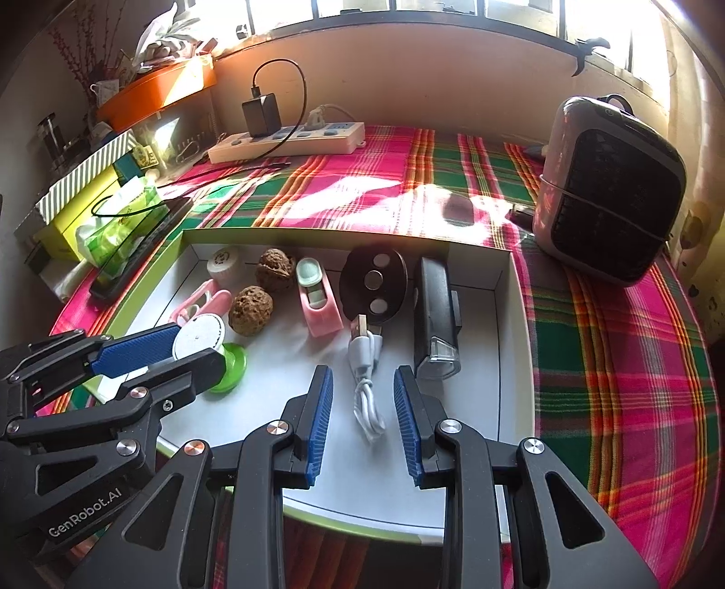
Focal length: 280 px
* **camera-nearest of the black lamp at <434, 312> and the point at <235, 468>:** point at <235, 468>
